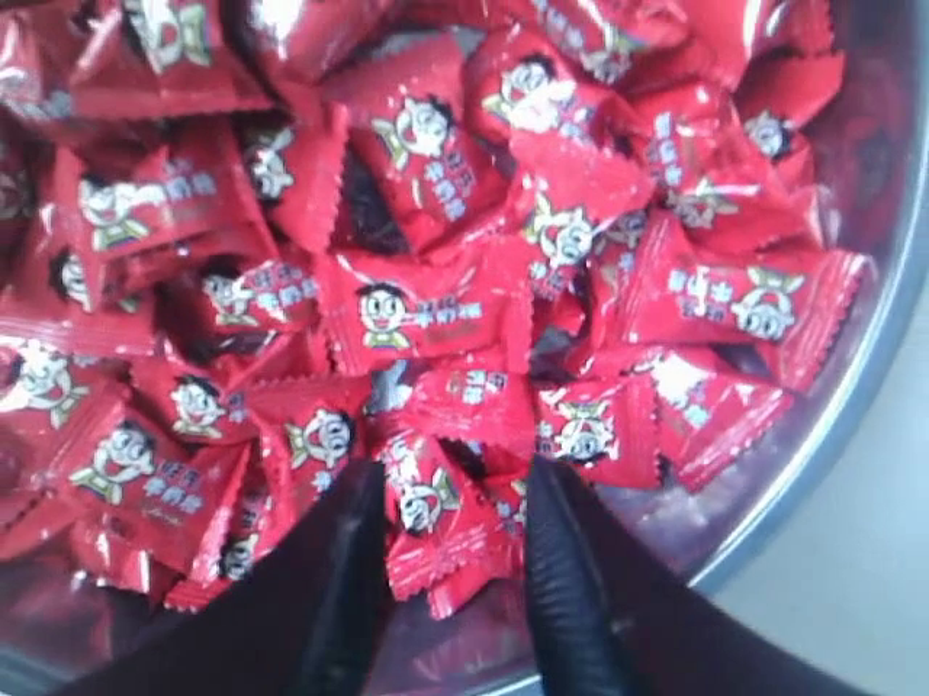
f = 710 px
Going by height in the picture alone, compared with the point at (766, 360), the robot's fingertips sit lower.
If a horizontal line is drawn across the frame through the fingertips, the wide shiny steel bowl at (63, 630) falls below it.
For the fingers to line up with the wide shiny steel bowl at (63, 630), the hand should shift 8 centimetres to the left.
